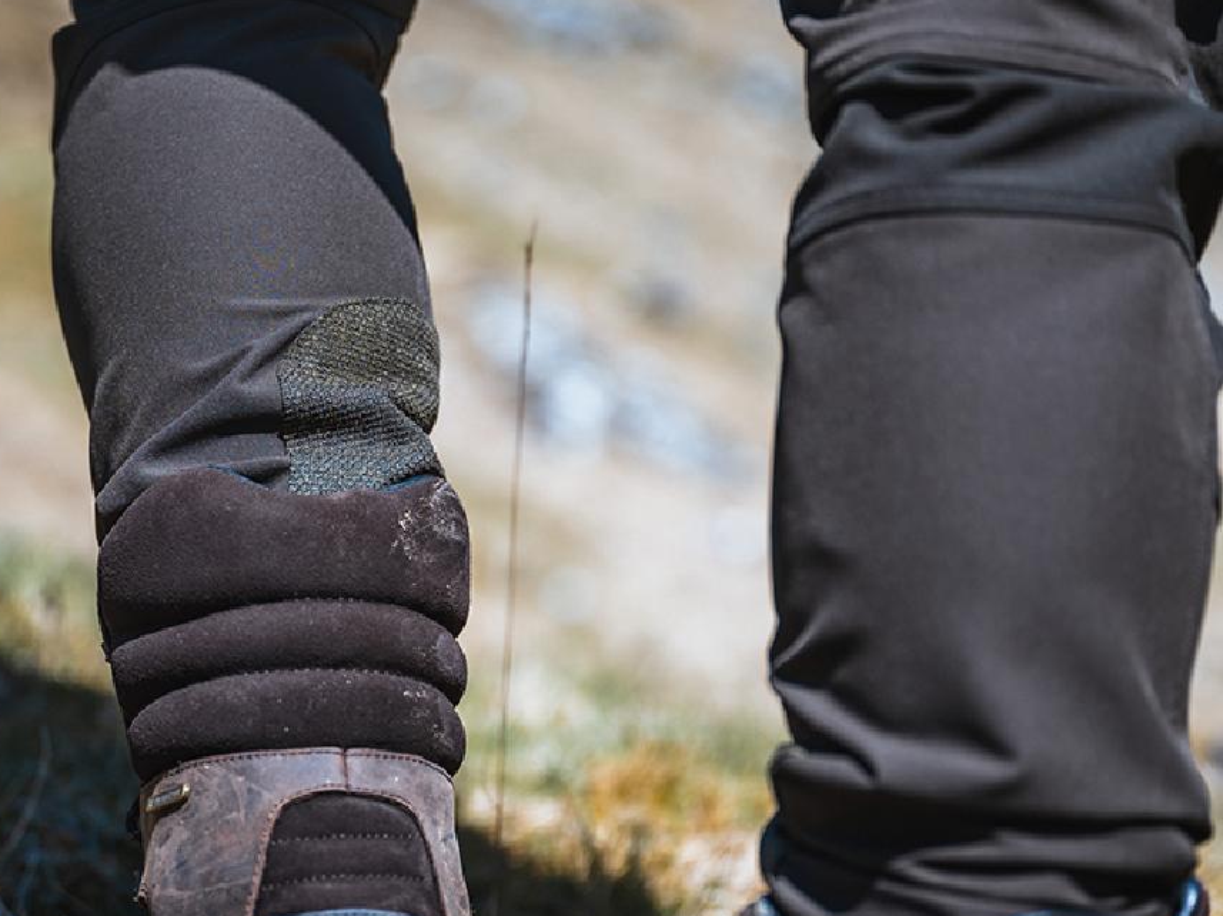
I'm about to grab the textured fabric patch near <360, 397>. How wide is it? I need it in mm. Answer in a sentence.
I'd put it at 59 mm.
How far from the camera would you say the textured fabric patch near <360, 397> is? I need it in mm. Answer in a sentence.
Its depth is about 961 mm.
